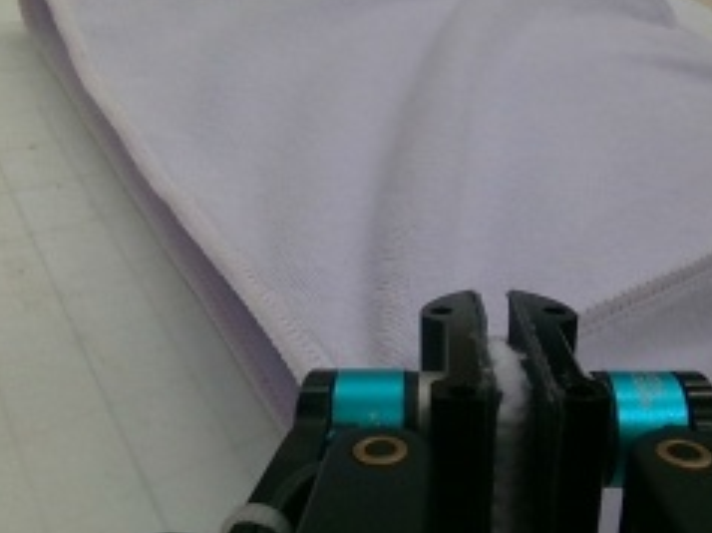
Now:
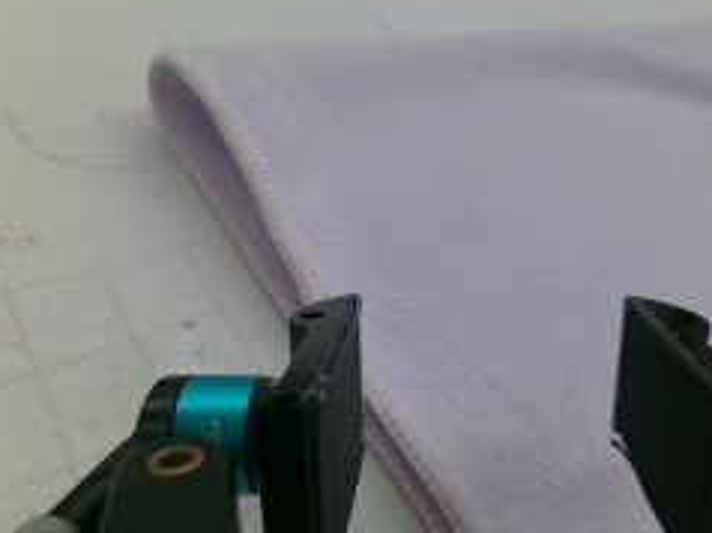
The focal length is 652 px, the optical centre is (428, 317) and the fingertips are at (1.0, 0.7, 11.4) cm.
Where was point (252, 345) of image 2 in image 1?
[102, 207]
